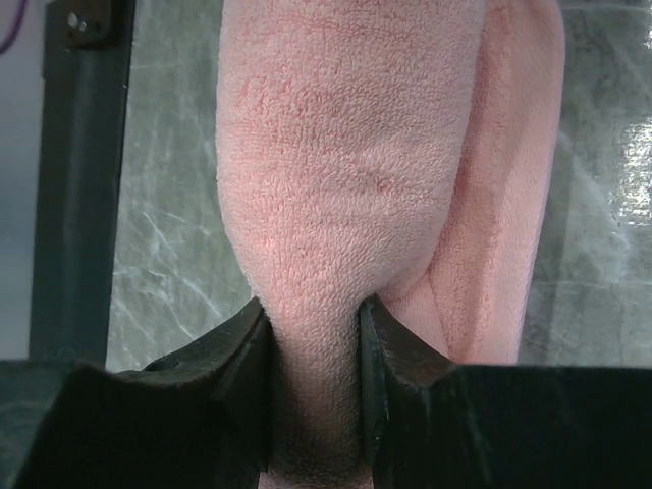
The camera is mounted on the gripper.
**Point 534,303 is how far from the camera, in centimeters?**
15.3 cm.

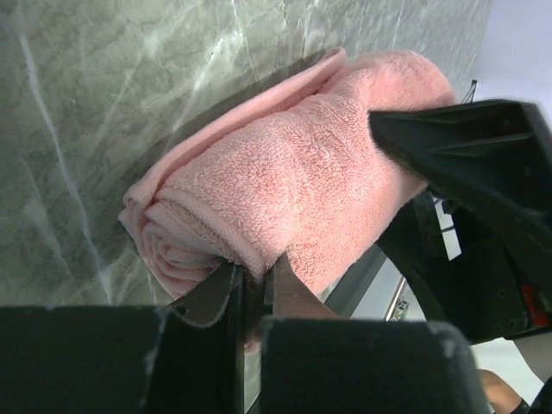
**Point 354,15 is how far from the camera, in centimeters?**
23.1 cm.

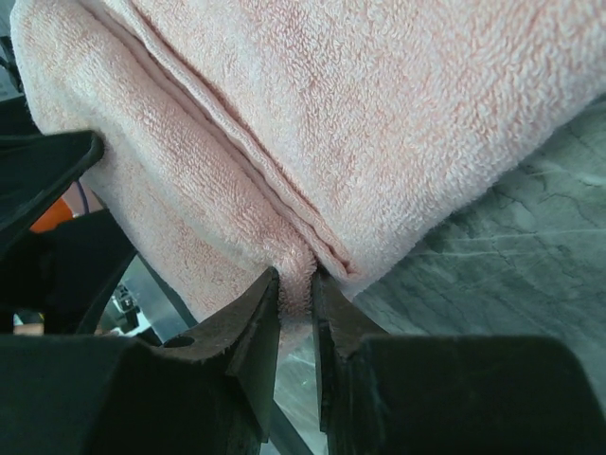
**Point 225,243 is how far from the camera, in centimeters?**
13.7 cm.

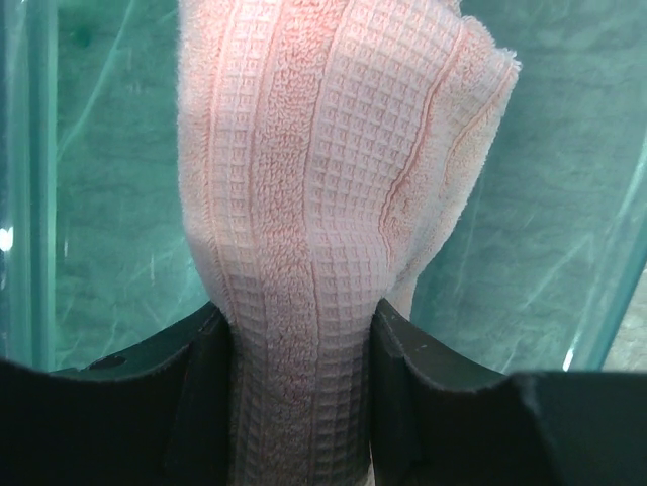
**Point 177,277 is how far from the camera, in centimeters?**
18.9 cm.

